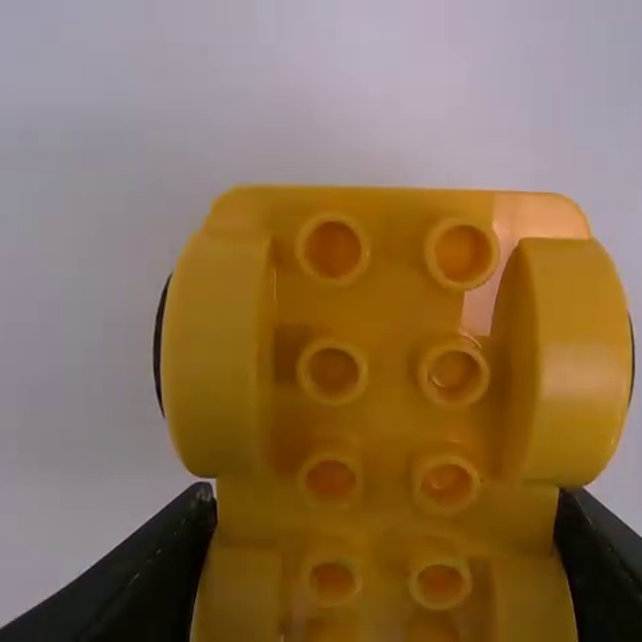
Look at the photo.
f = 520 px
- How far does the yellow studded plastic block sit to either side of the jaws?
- right: 0.2 cm
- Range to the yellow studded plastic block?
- 7.4 cm
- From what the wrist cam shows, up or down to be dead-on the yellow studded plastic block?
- up
